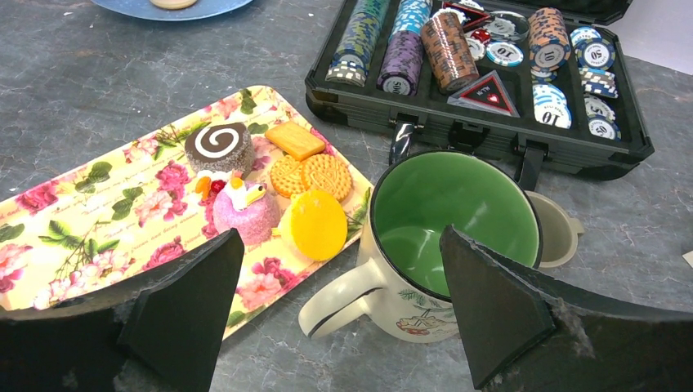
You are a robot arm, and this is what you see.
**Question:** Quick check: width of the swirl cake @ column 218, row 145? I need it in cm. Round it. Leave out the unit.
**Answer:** 6

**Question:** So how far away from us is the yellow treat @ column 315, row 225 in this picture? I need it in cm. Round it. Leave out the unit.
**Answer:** 27

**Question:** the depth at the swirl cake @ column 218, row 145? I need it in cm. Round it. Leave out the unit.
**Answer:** 31

